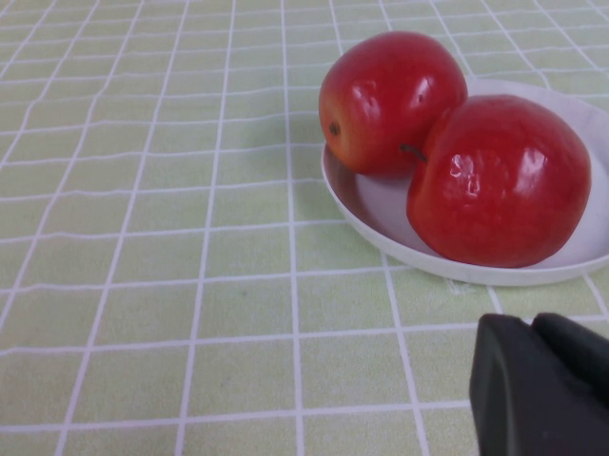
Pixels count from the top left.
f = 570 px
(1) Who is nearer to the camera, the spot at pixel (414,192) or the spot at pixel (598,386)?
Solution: The spot at pixel (598,386)
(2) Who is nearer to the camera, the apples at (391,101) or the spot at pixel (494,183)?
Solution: The spot at pixel (494,183)
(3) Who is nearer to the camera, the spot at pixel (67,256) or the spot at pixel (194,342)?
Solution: The spot at pixel (194,342)
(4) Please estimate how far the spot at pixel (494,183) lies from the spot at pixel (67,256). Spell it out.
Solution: Nine inches
